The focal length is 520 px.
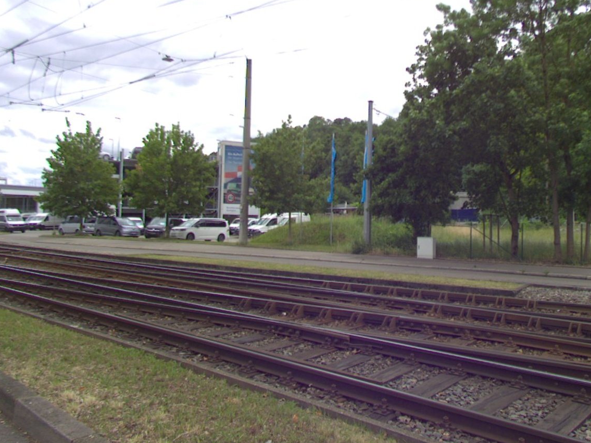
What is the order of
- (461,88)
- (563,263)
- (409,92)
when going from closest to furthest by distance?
(461,88) < (563,263) < (409,92)

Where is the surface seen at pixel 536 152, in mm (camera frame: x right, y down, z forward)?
(11122, -3099, 22907)

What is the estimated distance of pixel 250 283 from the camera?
1306 centimetres

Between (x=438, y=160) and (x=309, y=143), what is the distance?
11.4 meters

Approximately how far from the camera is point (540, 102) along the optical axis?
65.4 feet

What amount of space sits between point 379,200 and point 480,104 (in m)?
8.70

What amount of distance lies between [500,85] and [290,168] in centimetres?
1653

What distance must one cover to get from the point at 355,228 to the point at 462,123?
52.5 ft

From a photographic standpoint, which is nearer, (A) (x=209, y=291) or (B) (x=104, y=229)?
(A) (x=209, y=291)

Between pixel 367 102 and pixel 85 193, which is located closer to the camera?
pixel 367 102

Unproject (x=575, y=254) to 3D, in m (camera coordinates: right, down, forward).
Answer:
(11.29, 1.32, 20.01)

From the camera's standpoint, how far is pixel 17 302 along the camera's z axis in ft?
34.3

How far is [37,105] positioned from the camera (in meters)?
21.5

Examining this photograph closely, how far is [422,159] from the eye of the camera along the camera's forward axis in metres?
22.2

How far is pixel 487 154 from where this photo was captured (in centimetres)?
2006

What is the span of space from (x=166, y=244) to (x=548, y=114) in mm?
26728

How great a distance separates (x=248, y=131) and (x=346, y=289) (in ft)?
70.5

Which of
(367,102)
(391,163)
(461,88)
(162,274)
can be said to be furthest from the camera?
(367,102)

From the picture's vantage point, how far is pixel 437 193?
2392cm

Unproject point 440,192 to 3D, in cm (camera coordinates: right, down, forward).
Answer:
(668, -131, 2337)

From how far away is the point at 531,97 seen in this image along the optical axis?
1885cm

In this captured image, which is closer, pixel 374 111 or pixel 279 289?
pixel 279 289

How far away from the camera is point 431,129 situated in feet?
70.2
